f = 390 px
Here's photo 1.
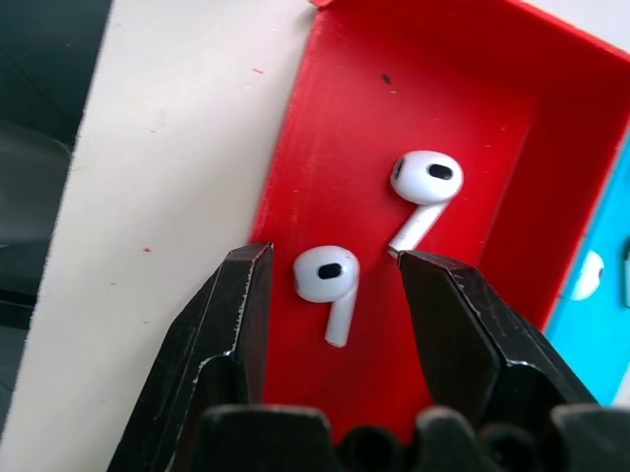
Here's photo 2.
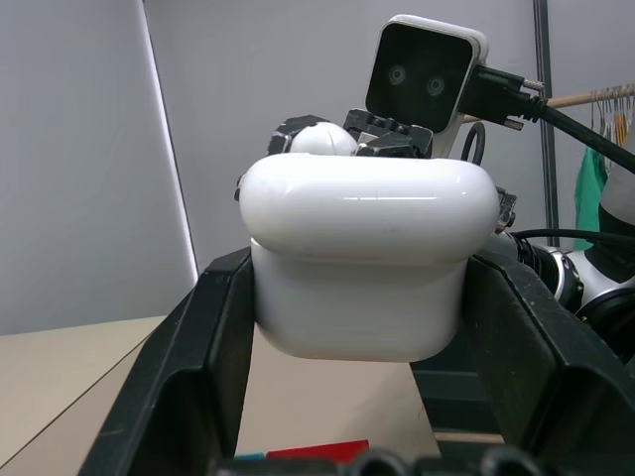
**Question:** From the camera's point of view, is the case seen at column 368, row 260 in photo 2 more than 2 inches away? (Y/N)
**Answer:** Y.

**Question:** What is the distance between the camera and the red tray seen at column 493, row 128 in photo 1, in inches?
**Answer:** Around 4.3 inches.

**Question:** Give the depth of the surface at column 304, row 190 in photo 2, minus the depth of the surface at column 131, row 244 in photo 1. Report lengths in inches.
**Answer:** -1.1 inches.

